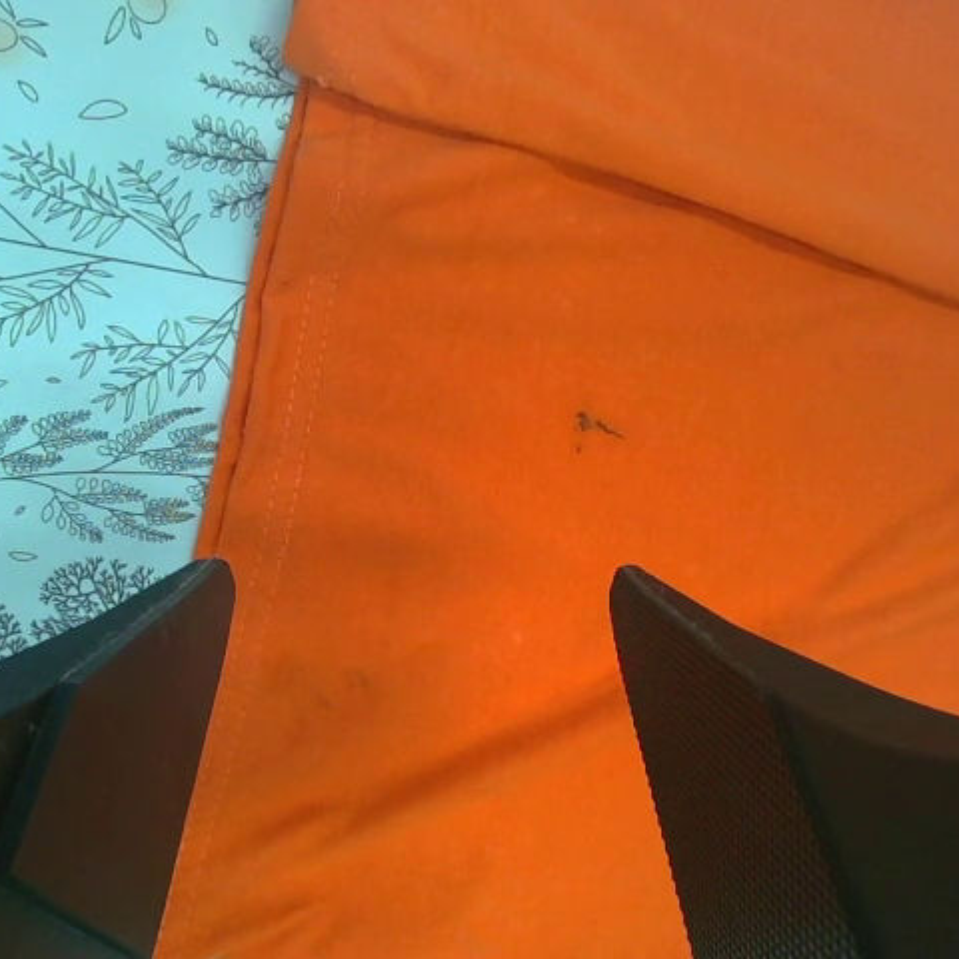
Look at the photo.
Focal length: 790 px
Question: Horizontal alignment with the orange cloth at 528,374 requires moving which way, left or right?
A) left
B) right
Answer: B

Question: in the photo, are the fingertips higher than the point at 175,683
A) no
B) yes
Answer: B

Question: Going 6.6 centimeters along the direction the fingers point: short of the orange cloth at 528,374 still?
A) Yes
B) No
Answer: A

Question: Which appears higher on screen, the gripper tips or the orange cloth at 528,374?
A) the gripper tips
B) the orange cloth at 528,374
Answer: B

